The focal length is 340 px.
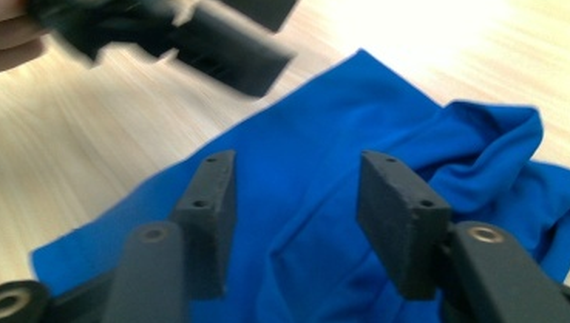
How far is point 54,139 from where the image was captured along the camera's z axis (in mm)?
218

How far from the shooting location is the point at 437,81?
0.746 ft

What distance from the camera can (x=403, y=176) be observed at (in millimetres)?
84

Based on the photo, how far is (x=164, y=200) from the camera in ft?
0.562

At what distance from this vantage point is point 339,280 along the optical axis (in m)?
0.141

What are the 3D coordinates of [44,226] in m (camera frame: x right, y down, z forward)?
(-0.135, 0.036, 0.180)

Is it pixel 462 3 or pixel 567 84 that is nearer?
pixel 567 84

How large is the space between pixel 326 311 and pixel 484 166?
88 millimetres

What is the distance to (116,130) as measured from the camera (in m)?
0.219

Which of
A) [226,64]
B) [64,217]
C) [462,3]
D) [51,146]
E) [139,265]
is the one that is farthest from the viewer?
[462,3]

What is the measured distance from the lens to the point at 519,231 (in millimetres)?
141

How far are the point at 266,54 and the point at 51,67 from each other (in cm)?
23.9

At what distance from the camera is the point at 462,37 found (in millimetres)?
253

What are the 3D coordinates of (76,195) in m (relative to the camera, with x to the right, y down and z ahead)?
(-0.122, 0.020, 0.191)

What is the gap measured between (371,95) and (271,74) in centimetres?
10.3

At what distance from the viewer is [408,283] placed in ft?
0.246

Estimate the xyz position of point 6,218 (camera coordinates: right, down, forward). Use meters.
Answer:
(-0.160, 0.033, 0.184)

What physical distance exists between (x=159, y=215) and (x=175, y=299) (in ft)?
0.413

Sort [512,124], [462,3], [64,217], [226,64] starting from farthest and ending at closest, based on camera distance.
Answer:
[462,3], [64,217], [512,124], [226,64]

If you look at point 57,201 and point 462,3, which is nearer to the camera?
point 57,201

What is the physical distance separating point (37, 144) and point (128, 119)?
0.062 meters

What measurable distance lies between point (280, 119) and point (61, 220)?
0.454 feet

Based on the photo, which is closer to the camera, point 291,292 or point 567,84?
point 291,292
